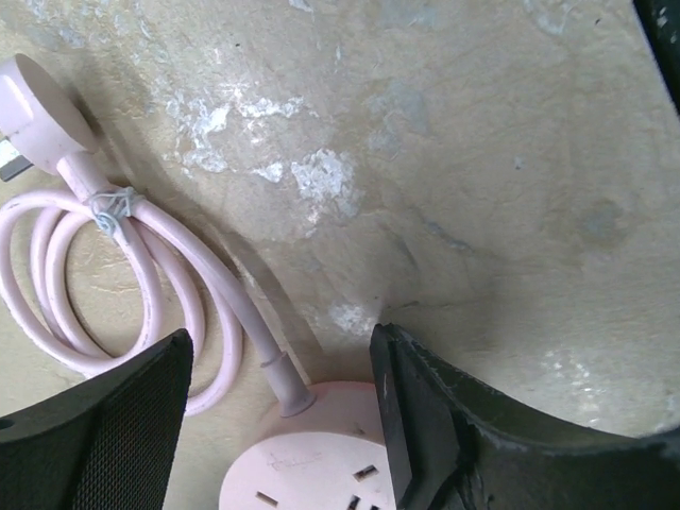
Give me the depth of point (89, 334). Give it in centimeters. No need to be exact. 20
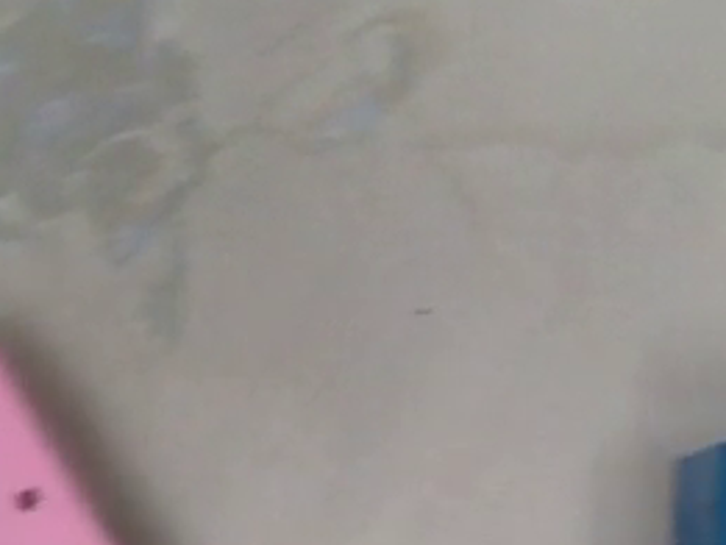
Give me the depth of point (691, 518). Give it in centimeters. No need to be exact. 32
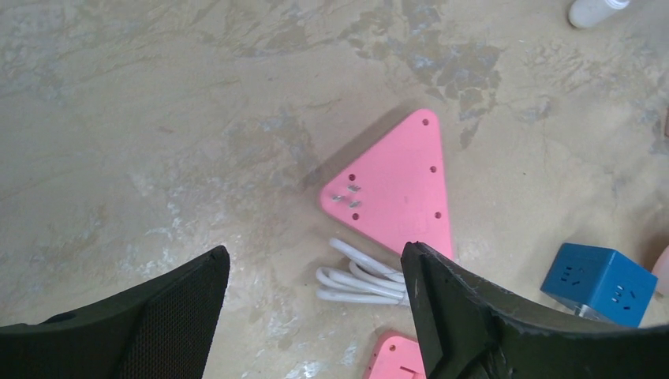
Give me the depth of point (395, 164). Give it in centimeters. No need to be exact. 30
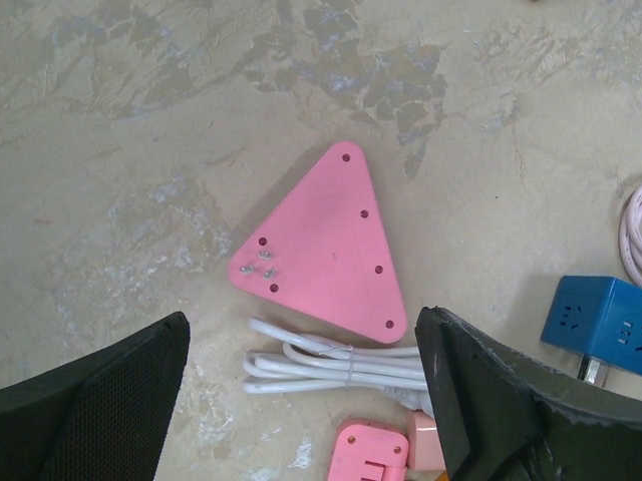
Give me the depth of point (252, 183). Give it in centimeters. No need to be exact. 34
